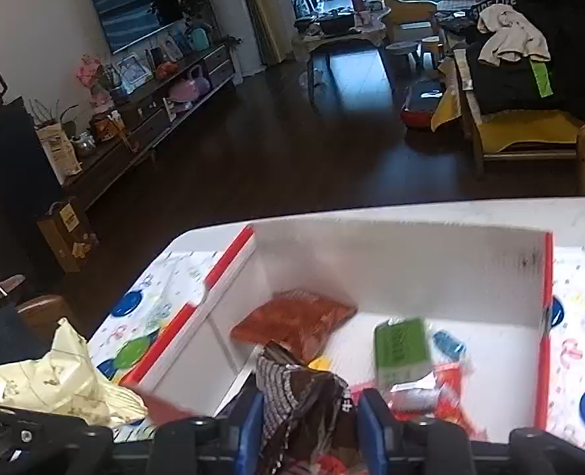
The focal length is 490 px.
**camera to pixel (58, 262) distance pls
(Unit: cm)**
roughly 236 cm

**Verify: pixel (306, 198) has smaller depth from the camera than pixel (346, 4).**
yes

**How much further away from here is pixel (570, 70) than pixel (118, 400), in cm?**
roughly 134 cm

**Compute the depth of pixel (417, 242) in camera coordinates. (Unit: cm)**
roughly 42 cm

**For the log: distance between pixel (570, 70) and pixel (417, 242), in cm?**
roughly 162 cm

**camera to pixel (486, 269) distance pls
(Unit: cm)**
roughly 40 cm

